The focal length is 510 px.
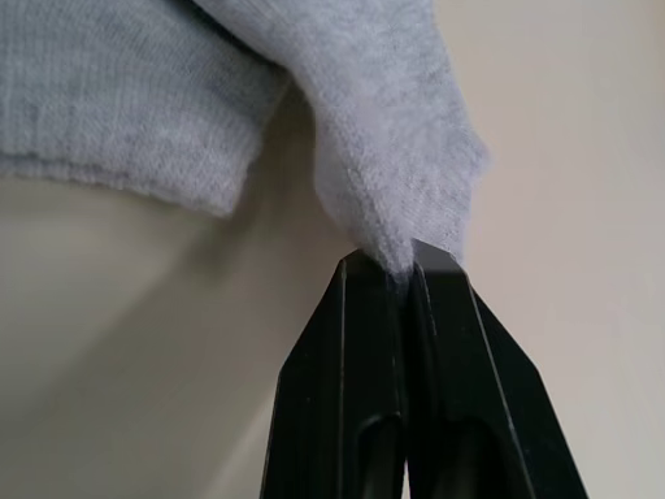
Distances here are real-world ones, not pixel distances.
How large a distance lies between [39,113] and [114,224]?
1.9cm

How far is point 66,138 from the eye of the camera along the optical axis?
0.076 m

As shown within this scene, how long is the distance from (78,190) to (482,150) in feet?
0.337

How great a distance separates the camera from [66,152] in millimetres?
77

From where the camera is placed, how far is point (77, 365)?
78mm

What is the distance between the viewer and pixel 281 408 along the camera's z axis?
6.3 cm

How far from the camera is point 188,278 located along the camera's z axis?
0.086 metres

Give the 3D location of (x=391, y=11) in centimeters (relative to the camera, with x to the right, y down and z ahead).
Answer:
(1.5, -6.1, 12.9)

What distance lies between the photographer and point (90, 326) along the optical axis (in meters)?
0.079

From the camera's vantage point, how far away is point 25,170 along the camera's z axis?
0.075 m

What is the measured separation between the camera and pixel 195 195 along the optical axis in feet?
0.290

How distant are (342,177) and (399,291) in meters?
0.021

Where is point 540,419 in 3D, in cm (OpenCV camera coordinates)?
(2.5, 2.0, 6.0)

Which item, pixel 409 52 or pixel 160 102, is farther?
pixel 409 52

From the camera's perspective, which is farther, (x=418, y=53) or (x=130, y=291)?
(x=418, y=53)
